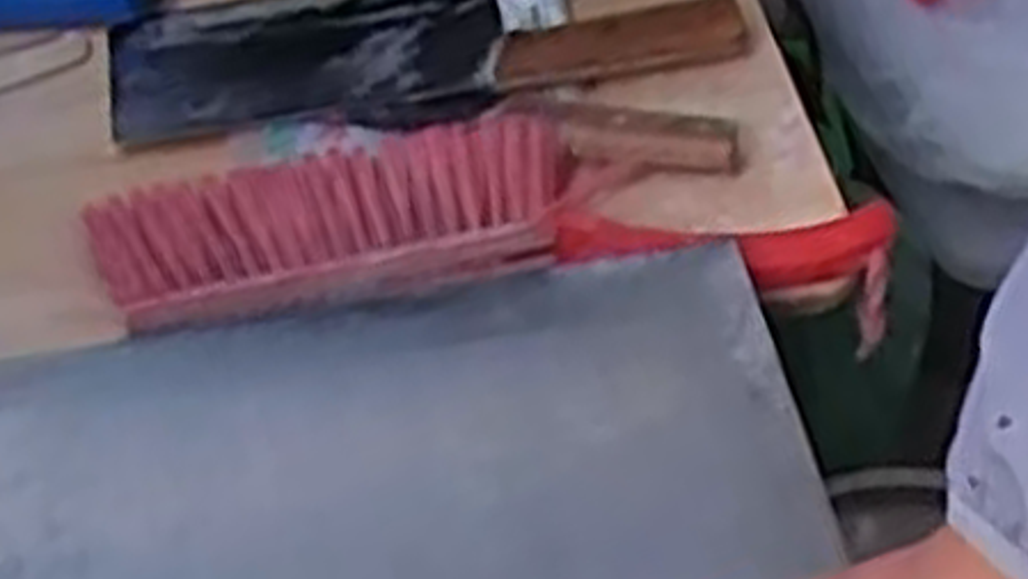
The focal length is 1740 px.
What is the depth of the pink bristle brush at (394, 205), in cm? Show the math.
Edge pixels: (96, 278), (641, 167)
True size parallel to the image plane ≈ 24.2 cm
Apparent size = √((641 − 96)² + (278 − 167)²) = 556 px
Depth = focal length × true size ÷ apparent size = 1740 × 24.2 ÷ 556 = 75.7 cm
